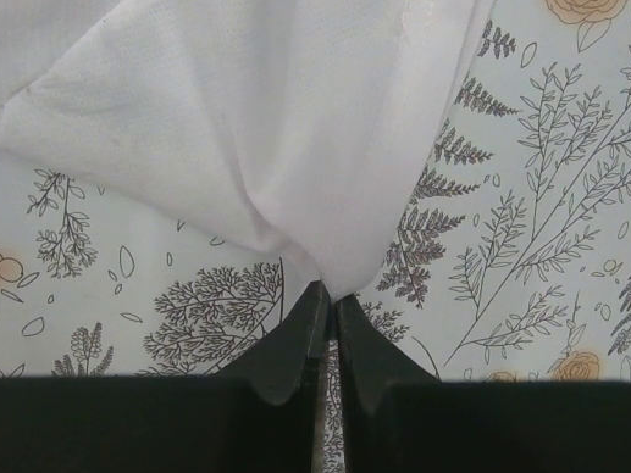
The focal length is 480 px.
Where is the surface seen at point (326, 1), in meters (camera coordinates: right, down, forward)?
(0.003, -0.072, 0.146)

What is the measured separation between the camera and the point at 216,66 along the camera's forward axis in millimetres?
148

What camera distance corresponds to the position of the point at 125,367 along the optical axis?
0.176 metres

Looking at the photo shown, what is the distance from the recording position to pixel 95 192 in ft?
0.509

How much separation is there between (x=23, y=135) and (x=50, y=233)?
3.2 cm

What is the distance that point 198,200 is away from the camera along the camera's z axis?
0.159m

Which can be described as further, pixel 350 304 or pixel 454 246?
pixel 454 246

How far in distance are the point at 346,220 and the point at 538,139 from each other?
0.269 ft

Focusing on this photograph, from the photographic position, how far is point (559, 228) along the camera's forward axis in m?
0.192

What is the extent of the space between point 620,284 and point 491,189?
0.084 m

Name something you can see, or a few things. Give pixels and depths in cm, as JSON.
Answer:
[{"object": "white cloth", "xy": [321, 184], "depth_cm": 16.1}]

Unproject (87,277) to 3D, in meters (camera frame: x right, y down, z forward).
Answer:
(-0.077, 0.014, 0.163)

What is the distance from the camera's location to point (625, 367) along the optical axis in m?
0.224

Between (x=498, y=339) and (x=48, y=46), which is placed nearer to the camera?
(x=48, y=46)

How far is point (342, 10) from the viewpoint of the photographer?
14.7 cm

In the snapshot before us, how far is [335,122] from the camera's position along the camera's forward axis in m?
0.157

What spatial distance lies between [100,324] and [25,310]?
0.024 meters

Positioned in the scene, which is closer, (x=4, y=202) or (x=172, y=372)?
(x=4, y=202)
